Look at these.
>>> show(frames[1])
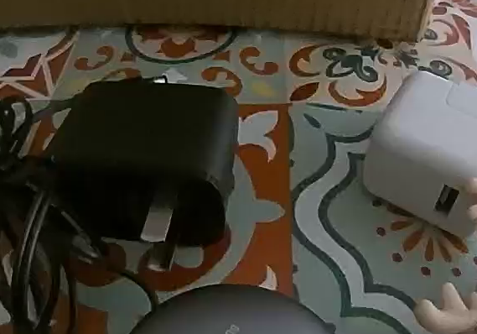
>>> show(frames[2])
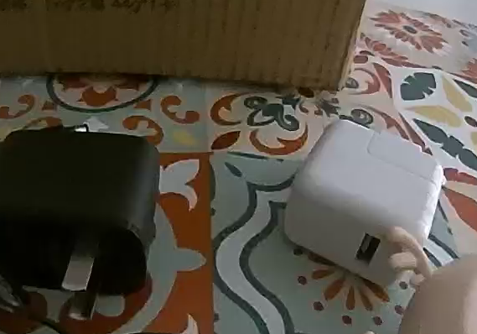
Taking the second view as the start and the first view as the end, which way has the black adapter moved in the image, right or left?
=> right
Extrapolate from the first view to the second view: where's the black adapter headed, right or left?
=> left
